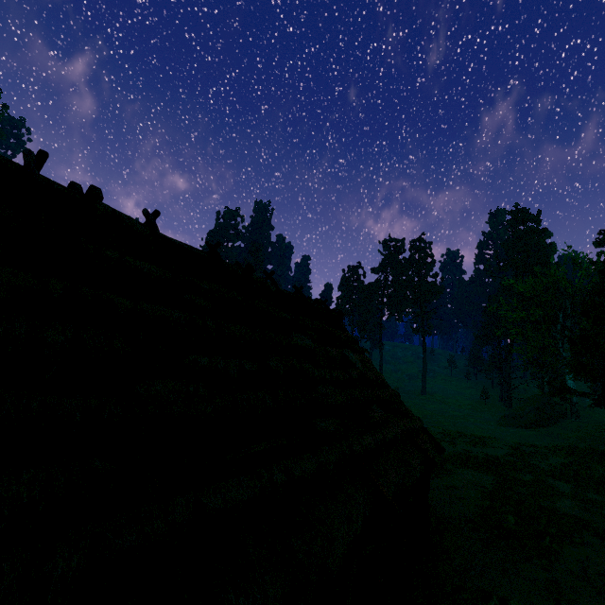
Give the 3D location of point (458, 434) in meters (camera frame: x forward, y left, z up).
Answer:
(31.25, -16.06, -13.62)

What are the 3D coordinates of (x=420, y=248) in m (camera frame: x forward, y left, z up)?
(71.38, -27.77, 12.83)

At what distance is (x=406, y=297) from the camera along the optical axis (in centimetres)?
6869

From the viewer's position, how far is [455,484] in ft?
46.5

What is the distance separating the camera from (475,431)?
1387 inches

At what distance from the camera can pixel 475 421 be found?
41969 millimetres

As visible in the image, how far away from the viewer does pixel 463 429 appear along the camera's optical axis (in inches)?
1399

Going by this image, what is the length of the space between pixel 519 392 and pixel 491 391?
617cm

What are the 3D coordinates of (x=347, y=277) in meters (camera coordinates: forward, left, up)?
(76.56, -11.36, 6.34)

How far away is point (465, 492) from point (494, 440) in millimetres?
21840

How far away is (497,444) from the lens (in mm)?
27703

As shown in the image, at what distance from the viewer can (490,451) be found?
974 inches

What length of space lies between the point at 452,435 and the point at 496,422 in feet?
61.7

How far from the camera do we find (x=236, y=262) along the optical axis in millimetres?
8609

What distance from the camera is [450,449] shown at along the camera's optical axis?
77.5 ft

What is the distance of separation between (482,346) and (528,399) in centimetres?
2891
